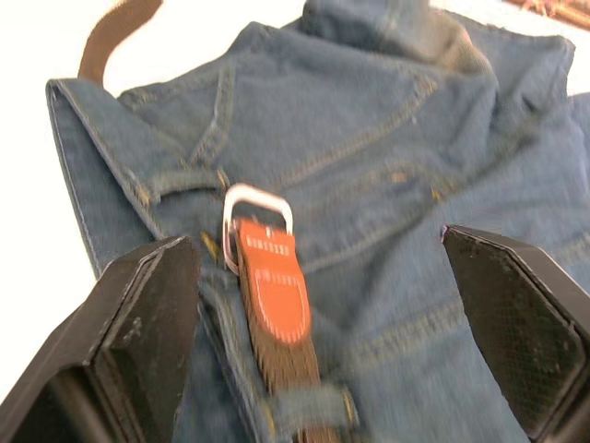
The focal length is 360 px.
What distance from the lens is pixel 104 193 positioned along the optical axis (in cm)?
20.0

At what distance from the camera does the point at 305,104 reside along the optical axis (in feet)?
0.876

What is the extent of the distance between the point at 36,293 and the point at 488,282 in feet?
0.650

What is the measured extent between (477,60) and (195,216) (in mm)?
283

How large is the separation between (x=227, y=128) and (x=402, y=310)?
0.531 ft

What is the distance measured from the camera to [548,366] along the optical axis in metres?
0.063

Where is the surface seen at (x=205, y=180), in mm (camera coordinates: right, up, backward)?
(-50, 20, -210)

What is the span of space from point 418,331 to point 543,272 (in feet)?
0.341

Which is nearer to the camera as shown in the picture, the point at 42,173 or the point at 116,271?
the point at 116,271

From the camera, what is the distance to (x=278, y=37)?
0.317m

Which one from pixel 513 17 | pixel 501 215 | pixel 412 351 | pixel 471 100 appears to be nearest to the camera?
pixel 412 351

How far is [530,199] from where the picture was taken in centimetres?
21.4

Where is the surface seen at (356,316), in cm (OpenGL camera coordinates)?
(3.1, -4.7, -16.9)

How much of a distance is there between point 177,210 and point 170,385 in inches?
5.20

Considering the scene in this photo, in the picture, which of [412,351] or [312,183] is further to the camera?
[312,183]

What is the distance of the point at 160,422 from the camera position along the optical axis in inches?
2.70

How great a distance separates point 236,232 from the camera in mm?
172

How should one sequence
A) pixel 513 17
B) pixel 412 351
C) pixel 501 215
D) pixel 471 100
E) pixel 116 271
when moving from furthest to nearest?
pixel 513 17 > pixel 471 100 > pixel 501 215 > pixel 412 351 > pixel 116 271

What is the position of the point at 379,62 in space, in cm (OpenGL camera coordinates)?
(7.5, 12.9, -30.3)

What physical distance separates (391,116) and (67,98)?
0.215 m

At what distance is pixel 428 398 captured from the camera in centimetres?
14.9

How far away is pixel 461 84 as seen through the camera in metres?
0.298

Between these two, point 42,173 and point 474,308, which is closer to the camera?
point 474,308
